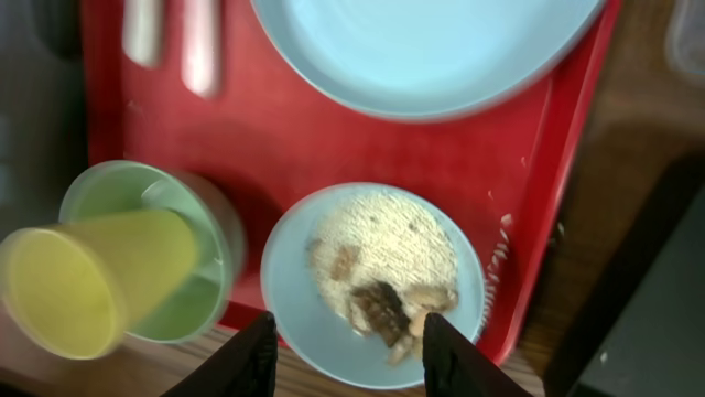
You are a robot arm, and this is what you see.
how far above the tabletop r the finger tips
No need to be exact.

The tips are 5 inches up.

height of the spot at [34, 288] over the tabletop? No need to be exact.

It's 3 inches up.

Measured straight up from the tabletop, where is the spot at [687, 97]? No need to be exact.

Its height is 0 inches.

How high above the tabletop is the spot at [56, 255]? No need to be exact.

Its height is 3 inches.

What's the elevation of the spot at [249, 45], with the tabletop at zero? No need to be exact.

It's 0 inches up.

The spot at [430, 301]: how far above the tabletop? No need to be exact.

Its height is 1 inch.

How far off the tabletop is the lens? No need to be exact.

The camera is at 9 inches.

